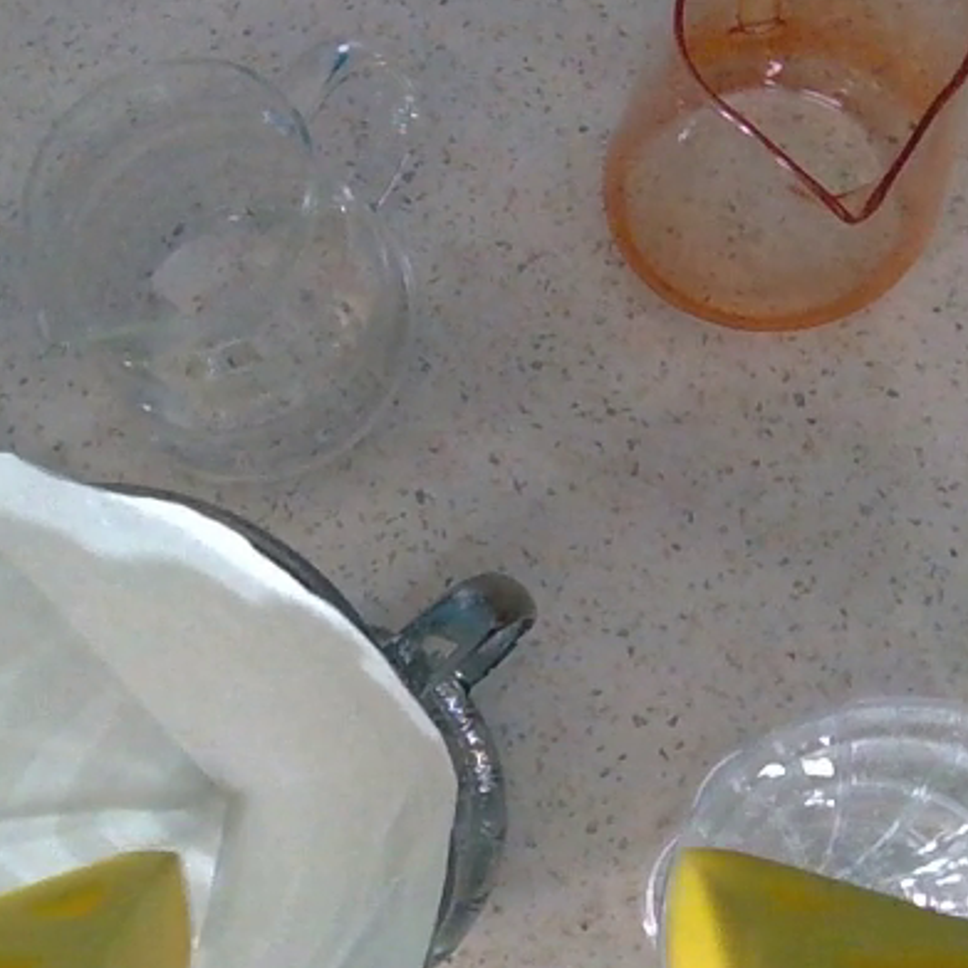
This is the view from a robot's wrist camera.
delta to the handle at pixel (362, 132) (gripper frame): 2.1 centimetres to the left, then 5.0 centimetres up, then 31.1 centimetres forward.
